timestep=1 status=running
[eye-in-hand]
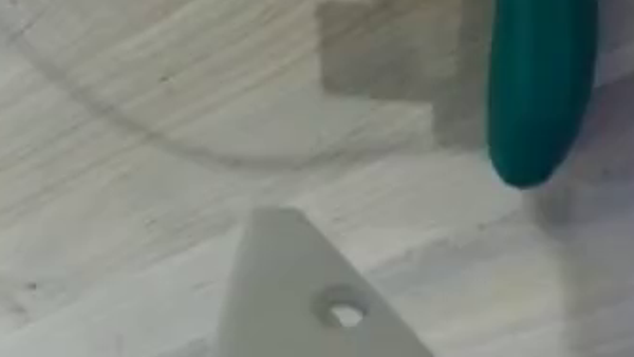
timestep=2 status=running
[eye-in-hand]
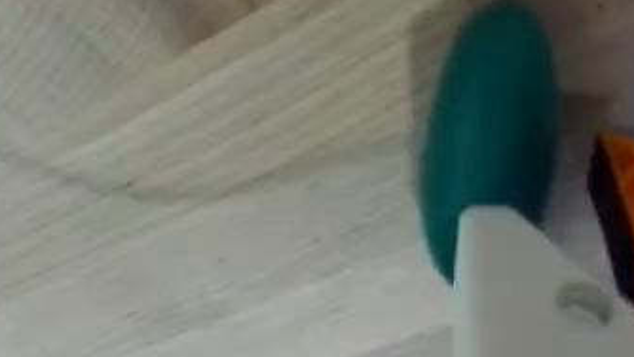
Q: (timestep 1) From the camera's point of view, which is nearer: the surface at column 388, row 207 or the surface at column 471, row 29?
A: surface at column 471, row 29
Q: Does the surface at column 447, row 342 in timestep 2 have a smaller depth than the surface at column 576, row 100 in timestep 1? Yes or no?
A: no
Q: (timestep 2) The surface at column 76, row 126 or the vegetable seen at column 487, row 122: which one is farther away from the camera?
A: surface at column 76, row 126
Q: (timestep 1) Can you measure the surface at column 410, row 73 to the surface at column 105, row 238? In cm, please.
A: 14.2
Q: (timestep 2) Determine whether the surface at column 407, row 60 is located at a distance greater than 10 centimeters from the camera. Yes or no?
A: yes
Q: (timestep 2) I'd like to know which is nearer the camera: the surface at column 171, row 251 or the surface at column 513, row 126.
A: surface at column 513, row 126
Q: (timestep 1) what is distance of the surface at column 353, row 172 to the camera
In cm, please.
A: 25.3
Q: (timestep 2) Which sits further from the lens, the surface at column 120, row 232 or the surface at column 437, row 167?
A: surface at column 120, row 232
